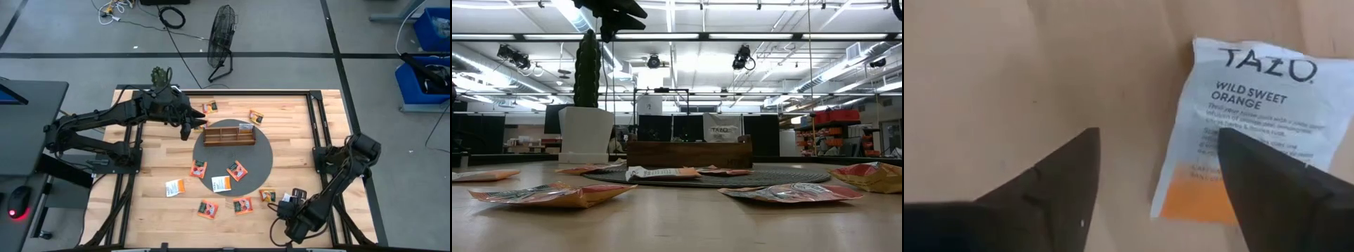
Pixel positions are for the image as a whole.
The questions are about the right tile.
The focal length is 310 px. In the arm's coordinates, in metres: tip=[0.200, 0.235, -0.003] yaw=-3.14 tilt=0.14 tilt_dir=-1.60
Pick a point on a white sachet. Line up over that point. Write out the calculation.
White sachet: pixel (1269, 129)
Where the gripper would land: (1161, 131)
Gap right in the image ≈ 0.041 m
Gap up in the image ≈ 0.002 m
Image right, in the arm's axes = (cos(yaw), sin(yaw)) = (cos(-3.14), sin(-3.14)) = (-1.000, -0.002)
Image up, in the arm's axes = (-sin(yaw), cos(yaw)) = (0.002, -1.000)
Move = gap right × image right + gap up × image up = 0.041 × (-1.000, -0.002) + 0.002 × (0.002, -1.000) = (-0.041, -0.002) m
New position = tip + move = (0.200, 0.235) + (-0.041, -0.002) = (0.159, 0.233) m
Distance to move = √((-0.041)² + (-0.002)²) = 0.041 m
Lined up to begin with (within 0.02 m)? 0.041 ≥ 0.02, so no
